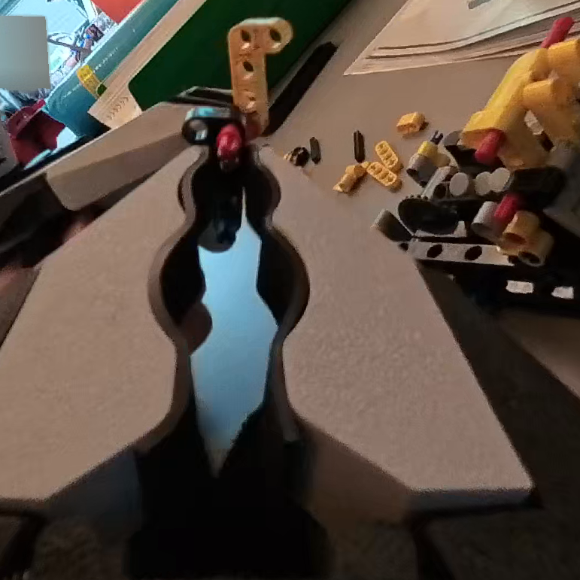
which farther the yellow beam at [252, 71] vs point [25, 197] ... Point [25, 197].
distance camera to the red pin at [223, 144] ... 13.5 cm.
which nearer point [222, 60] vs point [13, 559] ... Point [13, 559].
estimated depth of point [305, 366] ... 8.1 cm.
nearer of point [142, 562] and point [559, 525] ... Point [559, 525].
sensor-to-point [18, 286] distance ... 8.9 cm.
